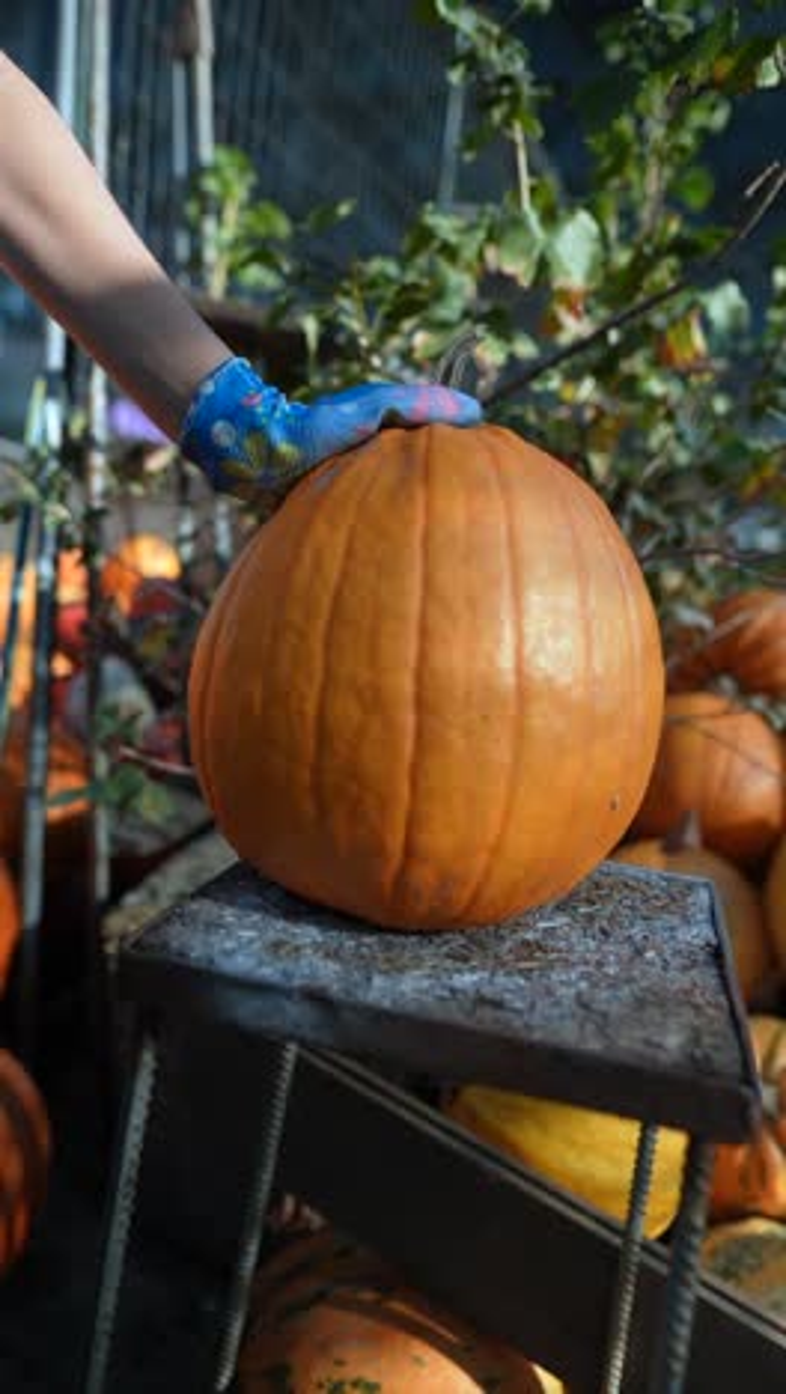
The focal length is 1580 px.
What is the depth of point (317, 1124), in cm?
119.5
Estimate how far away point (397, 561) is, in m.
0.866
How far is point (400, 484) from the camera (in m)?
0.886
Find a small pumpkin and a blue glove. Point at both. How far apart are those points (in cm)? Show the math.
Small pumpkin: pixel (430, 683), depth ≈ 85.7 cm
Blue glove: pixel (296, 430), depth ≈ 91.5 cm
Offset across the image ≈ 16.6 cm
Depth offset = 91.5 - 85.7 = 5.8 cm
Total distance = √(offset across the image² + depth offset²) = √(16.6² + 5.8²) = 17.6 cm
